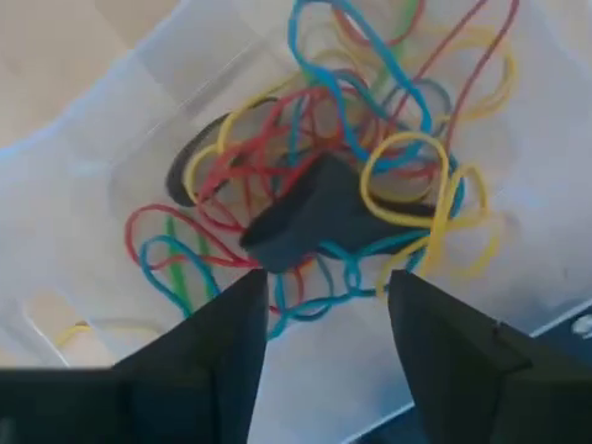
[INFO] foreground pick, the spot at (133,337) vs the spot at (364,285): The spot at (364,285)
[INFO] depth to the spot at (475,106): 6.8 inches
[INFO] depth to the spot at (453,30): 6.5 inches
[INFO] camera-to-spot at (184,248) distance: 7.4 inches
